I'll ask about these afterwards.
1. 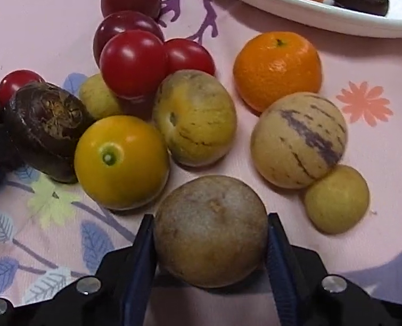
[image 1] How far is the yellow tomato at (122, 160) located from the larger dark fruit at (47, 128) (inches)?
~1.5 in
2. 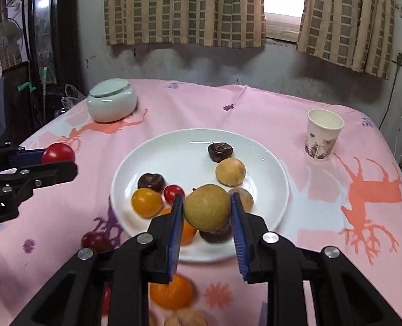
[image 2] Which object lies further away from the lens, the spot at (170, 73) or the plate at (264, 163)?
The spot at (170, 73)
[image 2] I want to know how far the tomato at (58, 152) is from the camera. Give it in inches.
~5.5 in
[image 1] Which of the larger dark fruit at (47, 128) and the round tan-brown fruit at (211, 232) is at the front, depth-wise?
The round tan-brown fruit
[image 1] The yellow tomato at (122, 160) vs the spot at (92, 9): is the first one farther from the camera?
No
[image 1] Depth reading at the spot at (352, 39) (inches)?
~7.5 in
